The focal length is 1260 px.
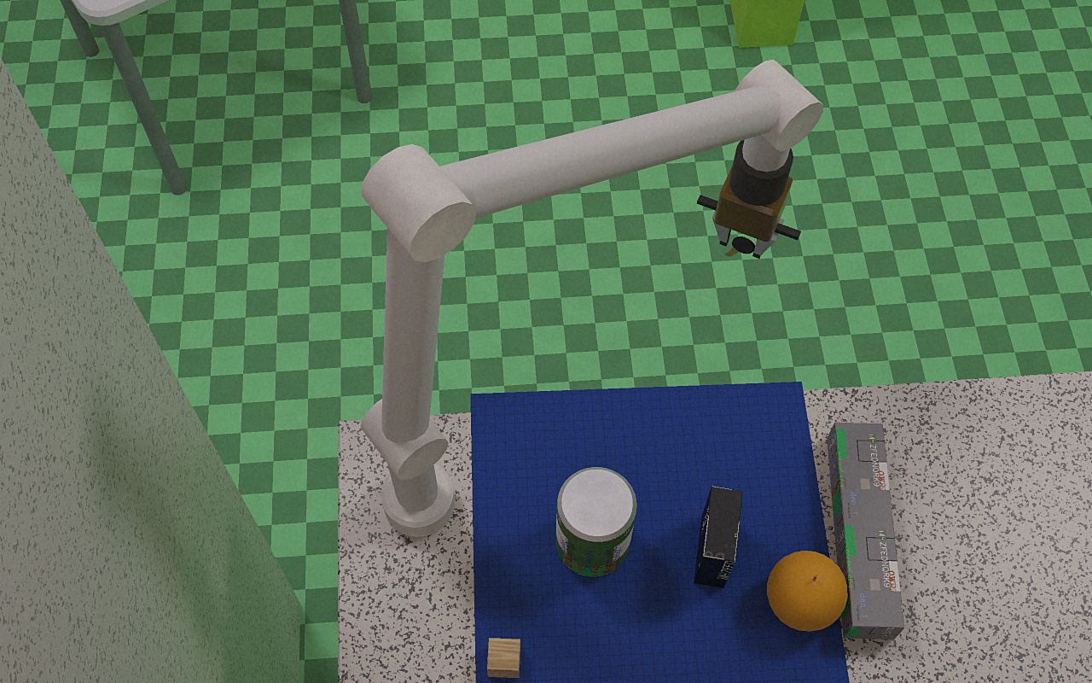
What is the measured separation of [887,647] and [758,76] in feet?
1.832

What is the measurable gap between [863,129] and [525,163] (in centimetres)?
157.2

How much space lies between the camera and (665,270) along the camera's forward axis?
2183mm

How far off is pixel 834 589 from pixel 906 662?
0.371ft

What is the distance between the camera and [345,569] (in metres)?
1.253

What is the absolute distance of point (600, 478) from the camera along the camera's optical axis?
3.880 ft

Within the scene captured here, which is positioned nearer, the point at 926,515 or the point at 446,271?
the point at 926,515

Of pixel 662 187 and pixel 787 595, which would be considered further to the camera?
pixel 662 187

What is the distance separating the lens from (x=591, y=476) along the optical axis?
3.882 ft

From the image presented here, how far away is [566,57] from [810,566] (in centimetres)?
144.9

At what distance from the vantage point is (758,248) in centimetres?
129.8

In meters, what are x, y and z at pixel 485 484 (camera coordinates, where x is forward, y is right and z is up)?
(1.297, -0.062, -0.147)

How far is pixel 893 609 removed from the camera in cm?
119.6

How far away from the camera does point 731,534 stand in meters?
1.187

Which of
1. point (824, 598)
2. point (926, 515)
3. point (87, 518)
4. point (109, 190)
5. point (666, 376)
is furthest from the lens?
point (109, 190)

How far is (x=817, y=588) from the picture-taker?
1176 millimetres

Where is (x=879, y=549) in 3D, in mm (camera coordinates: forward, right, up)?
(1224, 323, -201)
